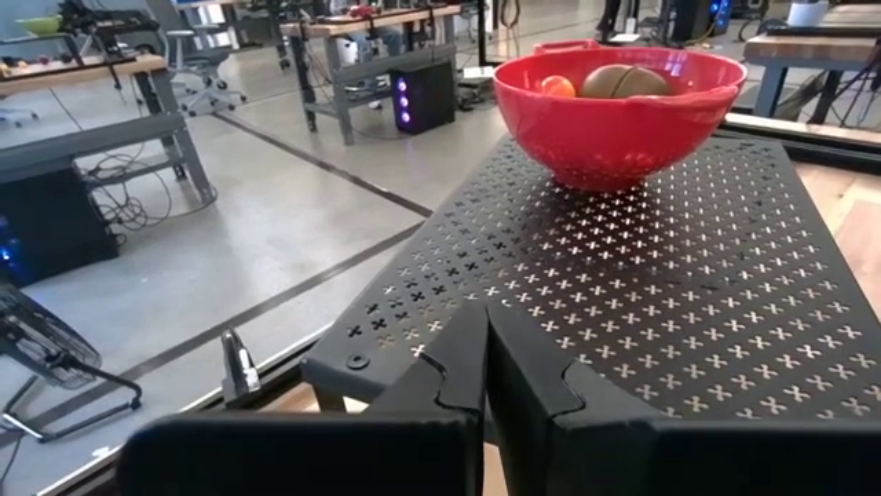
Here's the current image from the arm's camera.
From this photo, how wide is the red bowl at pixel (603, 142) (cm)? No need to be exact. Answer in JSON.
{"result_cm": 12}
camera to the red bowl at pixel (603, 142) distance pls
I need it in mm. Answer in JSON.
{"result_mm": 241}
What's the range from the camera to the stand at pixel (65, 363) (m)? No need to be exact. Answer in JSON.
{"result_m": 1.21}
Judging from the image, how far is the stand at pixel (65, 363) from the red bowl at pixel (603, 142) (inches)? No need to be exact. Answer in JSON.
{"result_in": 60}
